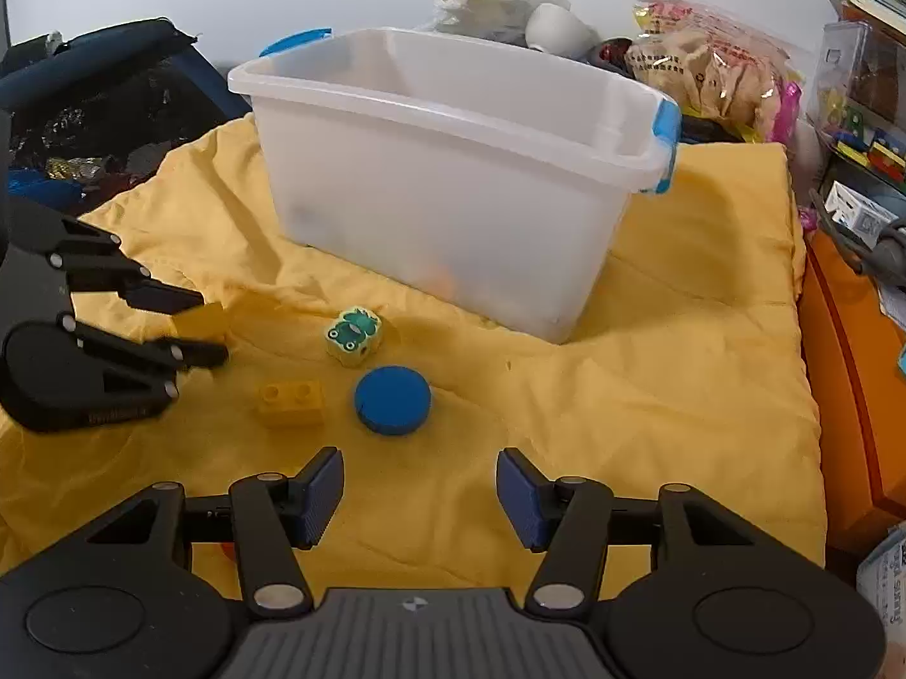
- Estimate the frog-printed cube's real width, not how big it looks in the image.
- 1.3 inches
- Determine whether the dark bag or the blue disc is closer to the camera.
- the blue disc
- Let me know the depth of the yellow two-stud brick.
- 8.6 inches
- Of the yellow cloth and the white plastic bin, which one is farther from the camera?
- the yellow cloth
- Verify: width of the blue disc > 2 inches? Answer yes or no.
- no
